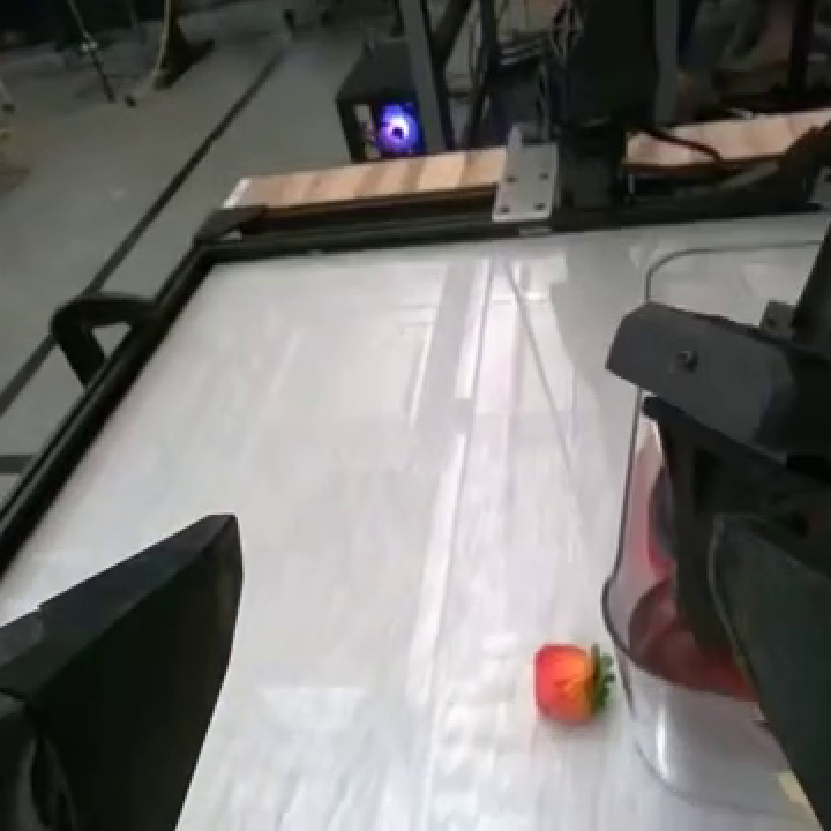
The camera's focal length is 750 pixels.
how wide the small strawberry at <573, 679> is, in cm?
Approximately 3.3 centimeters.

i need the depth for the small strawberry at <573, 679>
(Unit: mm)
It's about 321 millimeters away.

